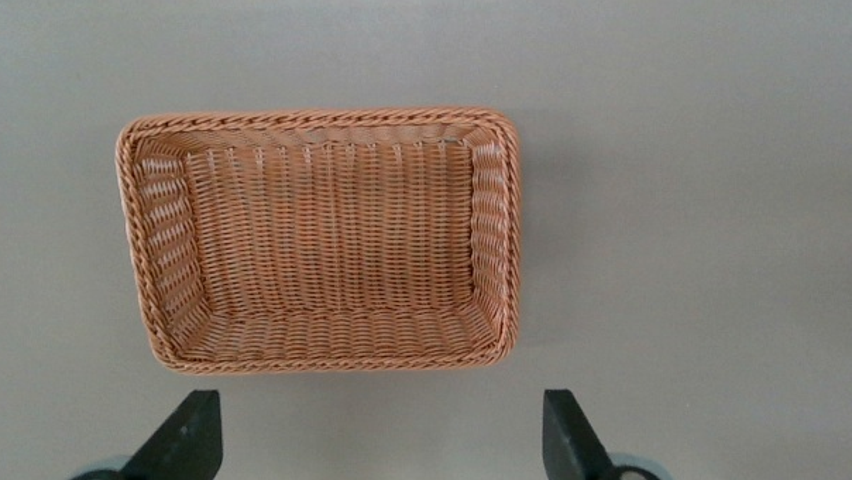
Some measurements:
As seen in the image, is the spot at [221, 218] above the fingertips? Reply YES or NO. YES
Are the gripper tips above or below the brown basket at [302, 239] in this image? below
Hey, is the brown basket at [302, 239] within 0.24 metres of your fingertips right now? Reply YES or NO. NO
